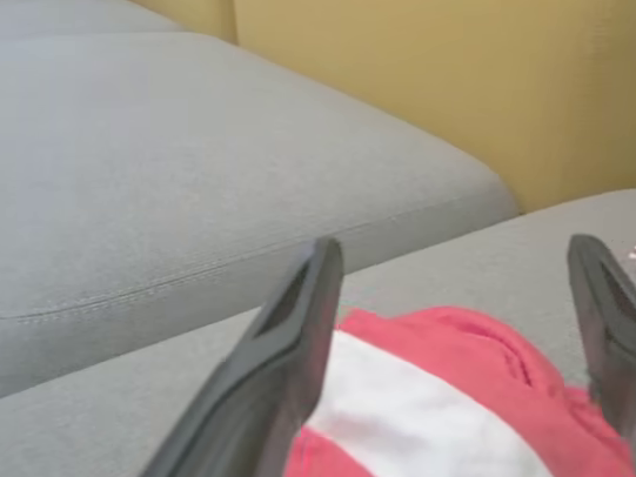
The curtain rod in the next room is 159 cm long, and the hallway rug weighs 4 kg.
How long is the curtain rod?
159 cm
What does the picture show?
Two dark gripper fingers are over a red and white cloth on grey cushioned seating with a yellow surface behind it.
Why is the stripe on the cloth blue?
The stripe on the cloth is white, not blue.
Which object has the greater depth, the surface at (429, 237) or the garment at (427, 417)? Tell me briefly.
That would be the surface at (429, 237).
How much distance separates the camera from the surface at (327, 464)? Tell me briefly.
Estimated at 0.173 metres.
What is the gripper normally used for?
It is used for grasping and picking up objects.
